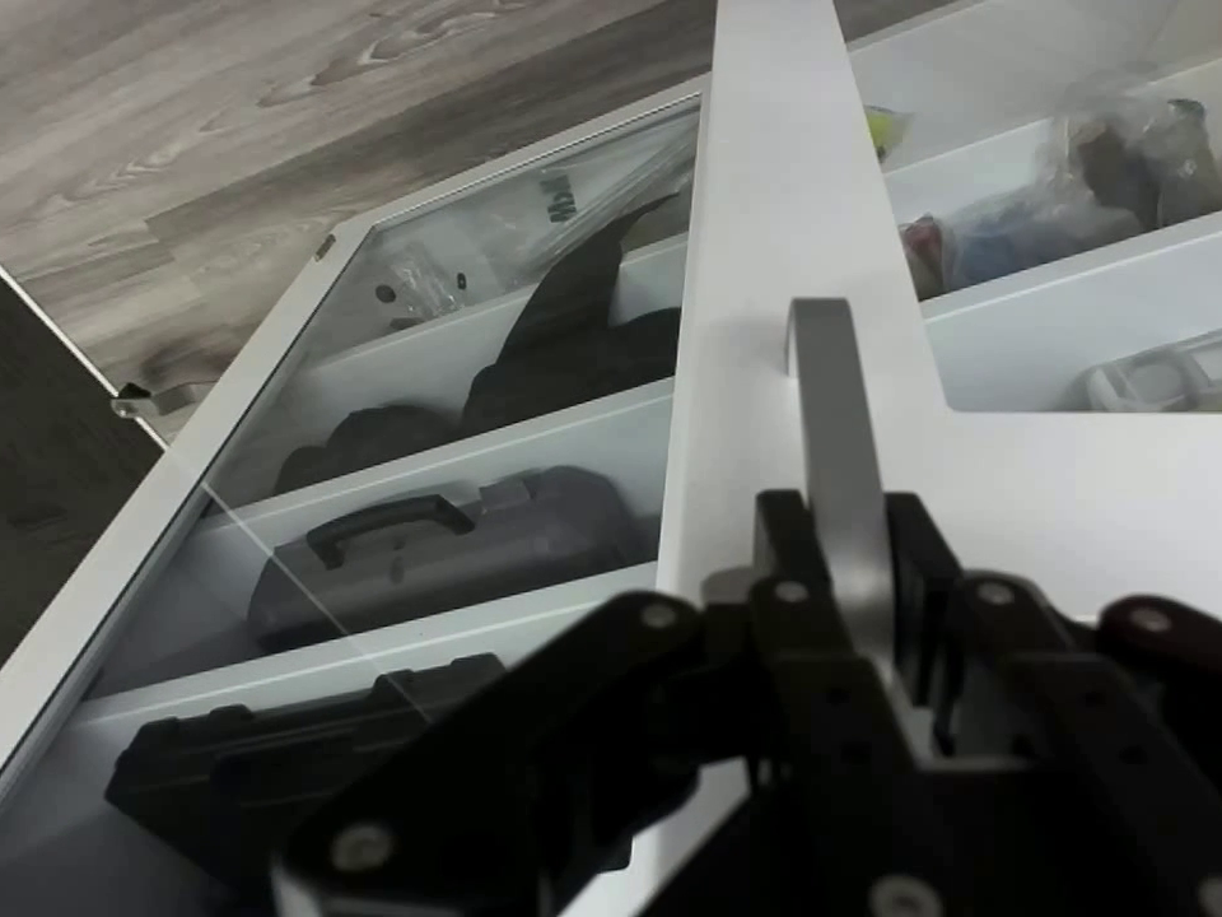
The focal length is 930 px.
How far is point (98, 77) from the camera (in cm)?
129.3
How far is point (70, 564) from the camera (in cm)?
198.5
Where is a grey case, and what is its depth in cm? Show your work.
Pixel: (416, 555)
Edges: (252, 596), (623, 504)
Size in the image = √((623 - 252)² + (596 - 504)²) = 382 px
Actual size ≈ 33.3 cm
Distance = focal length × actual size / size in the image = 930 × 33.3 / 382 = 81.1 cm
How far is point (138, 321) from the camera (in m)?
1.552
